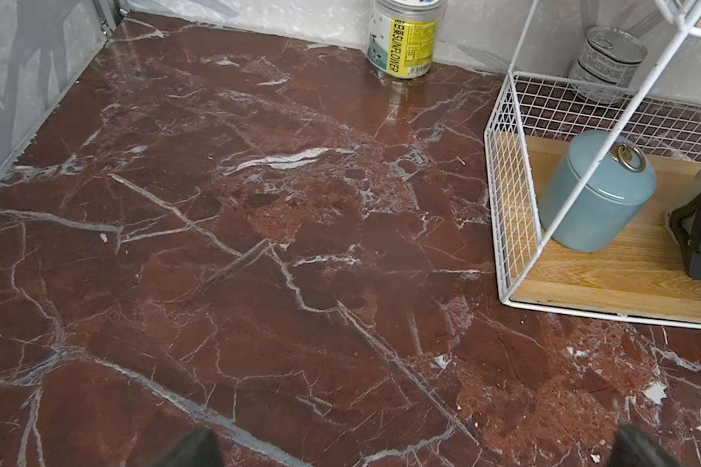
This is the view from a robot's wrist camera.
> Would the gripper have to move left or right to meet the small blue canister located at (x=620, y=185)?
right
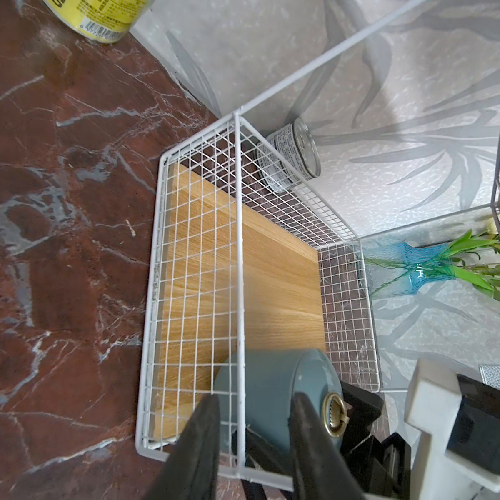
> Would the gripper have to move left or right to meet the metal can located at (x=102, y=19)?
left
